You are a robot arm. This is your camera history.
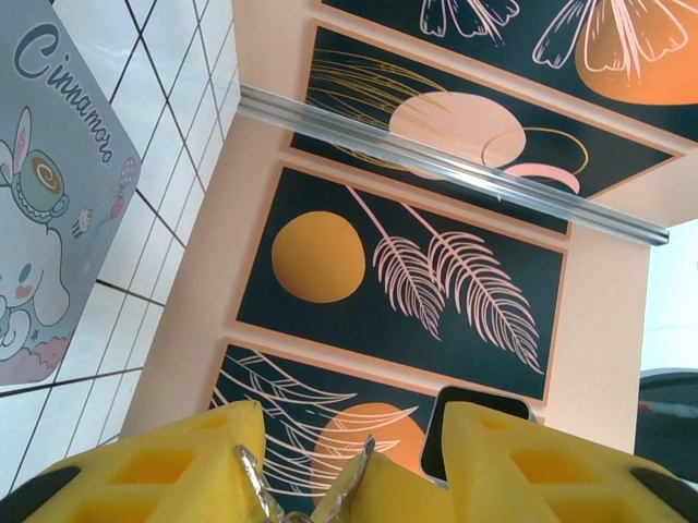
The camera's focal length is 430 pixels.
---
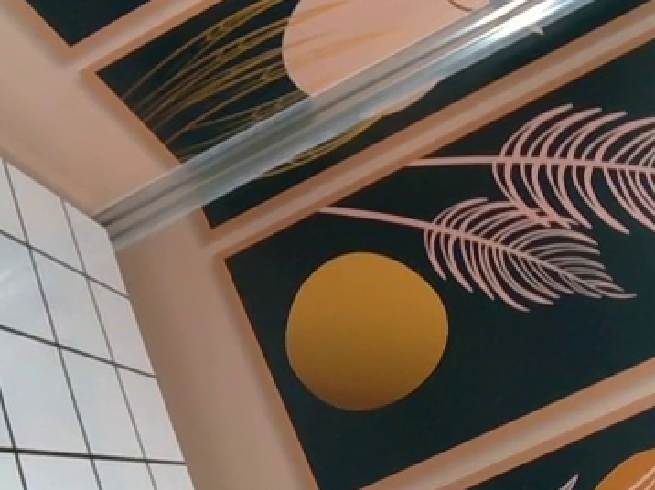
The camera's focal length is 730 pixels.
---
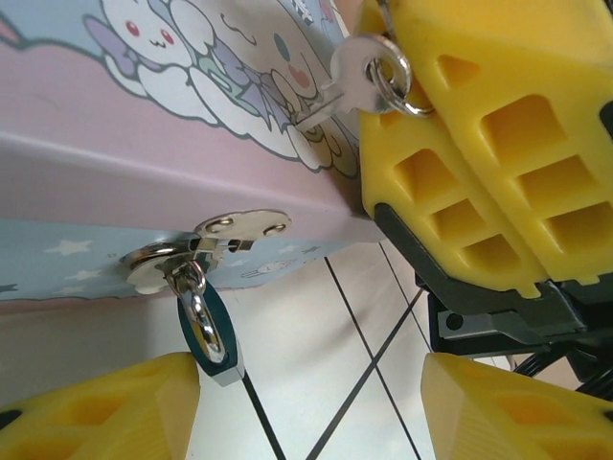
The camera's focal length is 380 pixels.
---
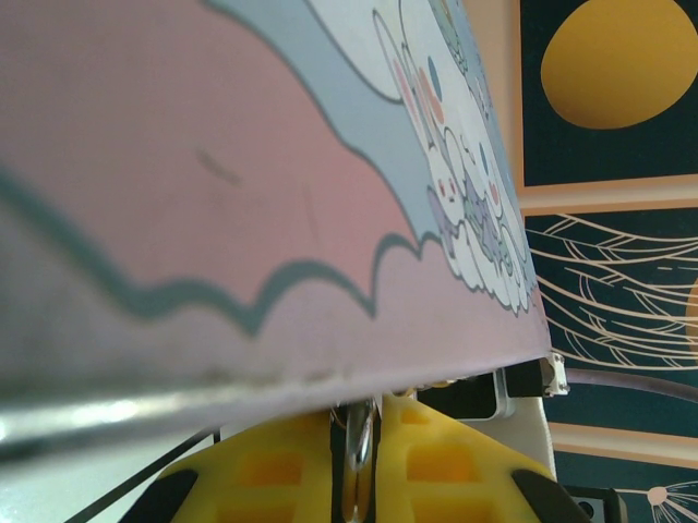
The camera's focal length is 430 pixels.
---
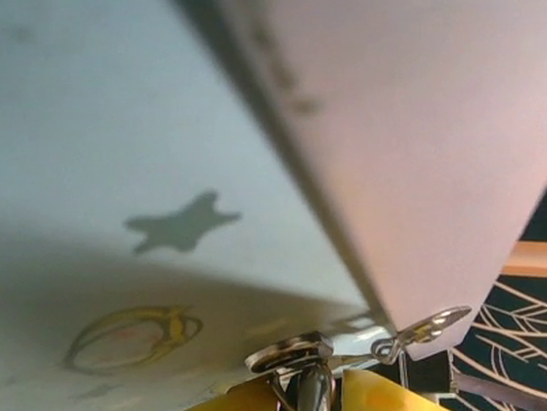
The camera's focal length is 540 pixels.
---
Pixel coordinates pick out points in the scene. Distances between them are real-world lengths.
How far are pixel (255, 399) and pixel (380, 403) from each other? 1.9 cm
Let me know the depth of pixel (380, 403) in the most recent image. 8.0 cm
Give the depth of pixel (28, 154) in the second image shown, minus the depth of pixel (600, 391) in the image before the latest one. 10.5 cm
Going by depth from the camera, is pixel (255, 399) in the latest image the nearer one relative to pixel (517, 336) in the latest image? yes
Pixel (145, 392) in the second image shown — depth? 72.3 cm
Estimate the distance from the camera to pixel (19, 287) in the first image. 16.9 cm
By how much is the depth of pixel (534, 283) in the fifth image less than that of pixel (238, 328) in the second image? 20.1 cm
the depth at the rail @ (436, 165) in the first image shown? 87.8 cm
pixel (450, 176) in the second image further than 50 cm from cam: yes
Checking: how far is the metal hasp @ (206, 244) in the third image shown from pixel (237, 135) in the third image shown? 2.5 cm
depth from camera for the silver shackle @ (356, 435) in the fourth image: 7.3 cm
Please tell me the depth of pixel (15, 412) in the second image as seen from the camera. 48.5 cm
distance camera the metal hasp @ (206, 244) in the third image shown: 7.4 cm
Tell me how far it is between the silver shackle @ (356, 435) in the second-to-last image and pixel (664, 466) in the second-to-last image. 72.0 cm
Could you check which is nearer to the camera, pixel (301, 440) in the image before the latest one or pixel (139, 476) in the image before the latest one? pixel (301, 440) in the image before the latest one
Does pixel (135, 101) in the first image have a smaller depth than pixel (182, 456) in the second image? yes
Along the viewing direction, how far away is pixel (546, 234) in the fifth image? 63.4 cm
